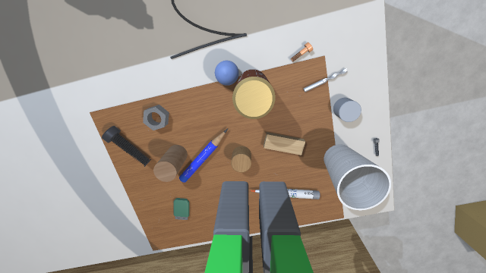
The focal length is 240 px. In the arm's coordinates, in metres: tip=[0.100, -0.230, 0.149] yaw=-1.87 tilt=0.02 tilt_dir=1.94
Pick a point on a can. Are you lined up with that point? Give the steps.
Can: pixel (253, 95)
Going straight down, the gripper lands at: (250, 96)
Gap right in the picture ≈ 0.003 m
Gap up in the picture ≈ 0.002 m
Picture right, in the arm's axes = (cos(yaw), sin(yaw)) = (cos(-1.87), sin(-1.87)) = (-0.295, -0.956)
Picture up, in the arm's axes = (-sin(yaw), cos(yaw)) = (0.956, -0.295)
Move = gap right × picture right + gap up × picture up = 0.003 × (-0.295, -0.956) + 0.002 × (0.956, -0.295) = (0.001, -0.003) m
New position = tip + move = (0.100, -0.230) + (0.001, -0.003) = (0.101, -0.233) m
Length of the move = √(0.001² + (-0.003)²) = 0.003 m
Lined up (within 0.02 m)? 0.003 < 0.02, so yes
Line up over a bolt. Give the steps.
Bolt: pixel (302, 51)
Going straight down, the gripper lands at: (250, 96)
Gap right in the picture ≈ 0.085 m
Gap up in the picture ≈ 0.051 m
Picture right, in the arm's axes = (cos(yaw), sin(yaw)) = (cos(-1.87), sin(-1.87)) = (-0.295, -0.956)
Picture up, in the arm's axes = (-sin(yaw), cos(yaw)) = (0.956, -0.295)
Move = gap right × picture right + gap up × picture up = 0.085 × (-0.295, -0.956) + 0.051 × (0.956, -0.295) = (0.024, -0.096) m
New position = tip + move = (0.100, -0.230) + (0.024, -0.096) = (0.124, -0.326) m
Length of the move = √(0.024² + (-0.096)²) = 0.099 m
Already lined up (within 0.02 m)? 0.099 ≥ 0.02, so no
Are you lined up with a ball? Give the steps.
Ball: pixel (226, 73)
Going straight down, the gripper lands at: (250, 96)
Gap right in the picture ≈ -0.038 m
Gap up in the picture ≈ 0.020 m
Picture right, in the arm's axes = (cos(yaw), sin(yaw)) = (cos(-1.87), sin(-1.87)) = (-0.295, -0.956)
Picture up, in the arm's axes = (-sin(yaw), cos(yaw)) = (0.956, -0.295)
Move = gap right × picture right + gap up × picture up = -0.038 × (-0.295, -0.956) + 0.020 × (0.956, -0.295) = (0.030, 0.030) m
New position = tip + move = (0.100, -0.230) + (0.030, 0.030) = (0.130, -0.200) m
Length of the move = √(0.030² + 0.030²) = 0.042 m
Lined up (within 0.02 m)? 0.042 ≥ 0.02, so no
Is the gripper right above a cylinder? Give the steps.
Cylinder: pixel (241, 159)
Going straight down, the gripper lands at: (250, 96)
Gap right in the picture ≈ -0.016 m
Gap up in the picture ≈ -0.129 m
Picture right, in the arm's axes = (cos(yaw), sin(yaw)) = (cos(-1.87), sin(-1.87)) = (-0.295, -0.956)
Picture up, in the arm's axes = (-sin(yaw), cos(yaw)) = (0.956, -0.295)
Move = gap right × picture right + gap up × picture up = -0.016 × (-0.295, -0.956) + (-0.129) × (0.956, -0.295) = (-0.119, 0.053) m
New position = tip + move = (0.100, -0.230) + (-0.119, 0.053) = (-0.019, -0.177) m
Length of the move = √((-0.119)² + 0.053²) = 0.130 m
Lined up (within 0.02 m)? 0.130 ≥ 0.02, so no
